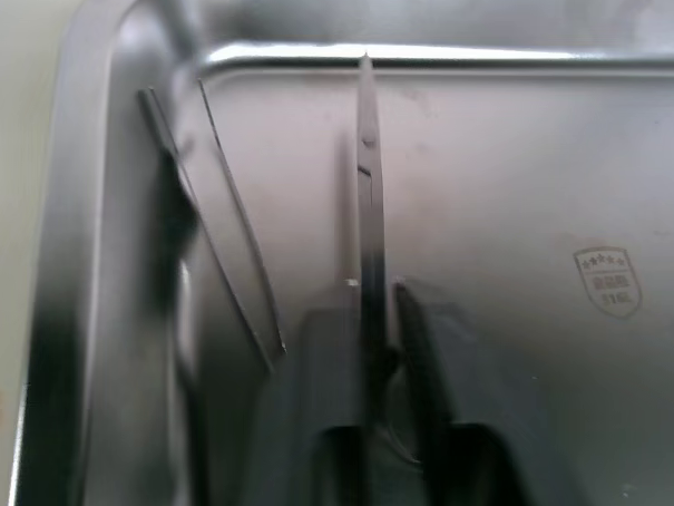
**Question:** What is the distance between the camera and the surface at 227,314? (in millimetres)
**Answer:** Roughly 108 mm.

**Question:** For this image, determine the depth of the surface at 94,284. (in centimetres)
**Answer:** Roughly 8.1 cm.

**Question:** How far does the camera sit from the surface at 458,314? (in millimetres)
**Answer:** Roughly 79 mm.

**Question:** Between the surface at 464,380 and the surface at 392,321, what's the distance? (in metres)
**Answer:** Roughly 0.033 m.

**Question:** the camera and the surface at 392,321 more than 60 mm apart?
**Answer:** Yes.

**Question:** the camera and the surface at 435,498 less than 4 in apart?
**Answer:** Yes.

